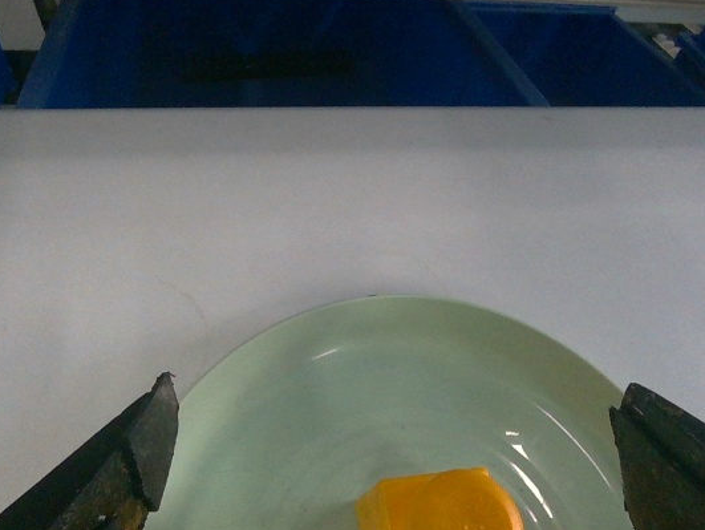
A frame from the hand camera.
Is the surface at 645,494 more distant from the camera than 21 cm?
nope
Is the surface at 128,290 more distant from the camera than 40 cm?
nope
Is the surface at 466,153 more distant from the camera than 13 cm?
yep
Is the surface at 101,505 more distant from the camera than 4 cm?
yep
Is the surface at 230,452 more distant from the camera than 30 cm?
nope
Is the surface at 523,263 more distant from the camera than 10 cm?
yep
